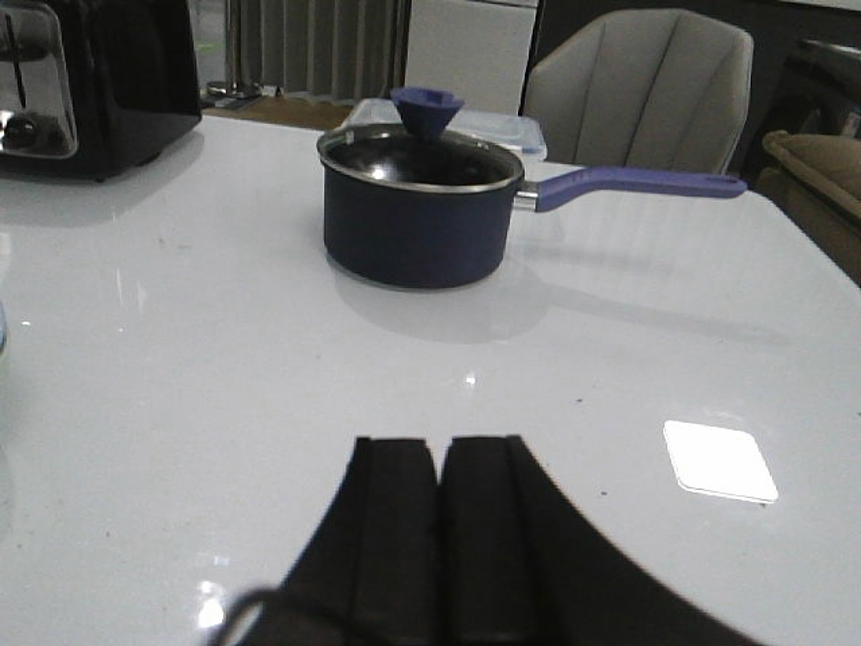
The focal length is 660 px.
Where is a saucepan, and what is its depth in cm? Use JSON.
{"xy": [420, 194], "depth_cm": 48.3}
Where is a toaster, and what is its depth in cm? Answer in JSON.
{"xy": [100, 90], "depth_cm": 60.8}
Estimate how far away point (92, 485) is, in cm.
32.4
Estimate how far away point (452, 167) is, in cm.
52.6
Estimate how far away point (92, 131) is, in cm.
61.7
